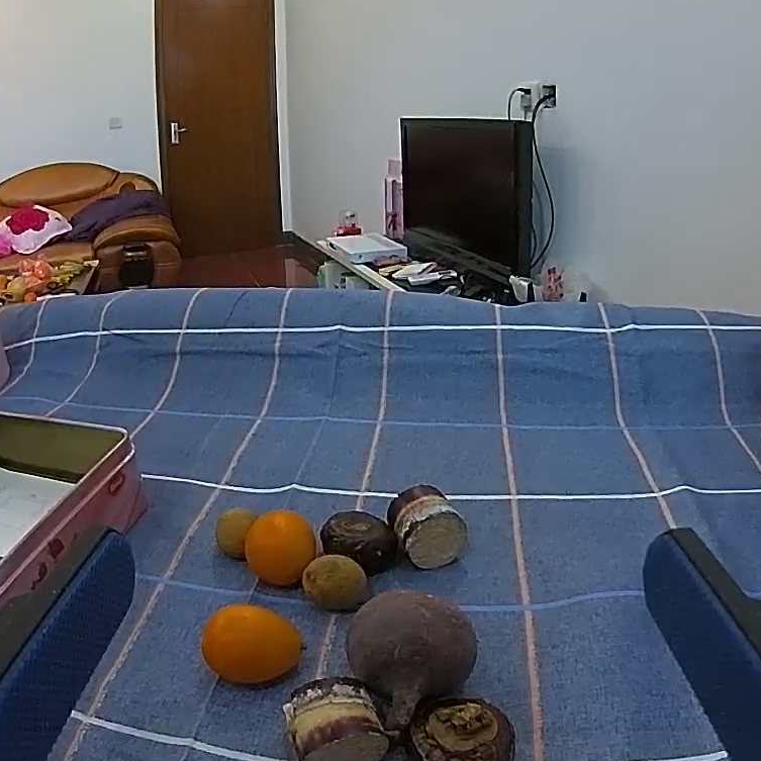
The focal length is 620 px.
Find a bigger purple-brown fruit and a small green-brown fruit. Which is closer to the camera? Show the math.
Bigger purple-brown fruit: pixel (412, 643), depth ≈ 20.4 cm
Small green-brown fruit: pixel (337, 582), depth ≈ 26.7 cm
Compare the depths: 20.4 < 26.7
Closer to the camera: bigger purple-brown fruit
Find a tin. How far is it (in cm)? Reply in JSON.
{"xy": [46, 441], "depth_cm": 35.9}
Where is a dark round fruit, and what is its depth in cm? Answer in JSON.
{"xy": [463, 736], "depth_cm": 18.4}
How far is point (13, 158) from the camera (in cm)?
354.8
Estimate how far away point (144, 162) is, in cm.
397.0
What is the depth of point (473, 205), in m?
1.861
